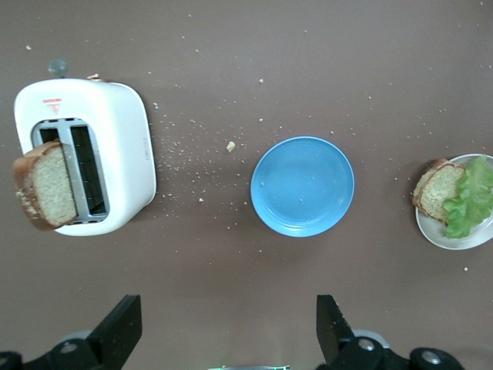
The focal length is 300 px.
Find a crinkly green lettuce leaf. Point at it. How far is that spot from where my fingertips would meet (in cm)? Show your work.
Where the fingertips would meet: pixel (230, 301), depth ≈ 16.4 cm
Crinkly green lettuce leaf: pixel (471, 206), depth ≈ 55.7 cm
Ahead = object depth − fingertip depth = 55.7 − 16.4 = 39.3 cm
Right of the fingertips ≈ 43.0 cm
Down from the fingertips ≈ -2.9 cm
Total distance = √(ahead² + right² + down²) = √(39.3² + 43.0² + (-2.9)²) = 58.3 cm
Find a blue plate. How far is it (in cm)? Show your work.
Location: (302, 189)
Opposite edges: (265, 223), (339, 149)
Size in pixels = √((339 − 265)² + (223 − 149)²) = 105 px
True size ≈ 19.7 cm
Depth = focal length × true size ÷ size in pixels = 300 × 19.7 ÷ 105 = 56.3 cm
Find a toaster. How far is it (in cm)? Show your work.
Location: (96, 119)
Opposite edges: (75, 79), (99, 233)
Size in pixels = √((99 − 75)² + (233 − 79)²) = 156 px
True size ≈ 21.4 cm
Depth = focal length × true size ÷ size in pixels = 300 × 21.4 ÷ 156 = 41.2 cm
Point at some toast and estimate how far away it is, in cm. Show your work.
Location: (43, 189)
Opposite edges: (33, 148), (52, 229)
Size in pixels = √((52 − 33)² + (229 − 148)²) = 83 px
True size ≈ 10.4 cm
Depth = focal length × true size ÷ size in pixels = 300 × 10.4 ÷ 83 = 37.6 cm
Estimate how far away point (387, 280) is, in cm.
64.9
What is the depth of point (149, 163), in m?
0.537
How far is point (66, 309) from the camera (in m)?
0.654
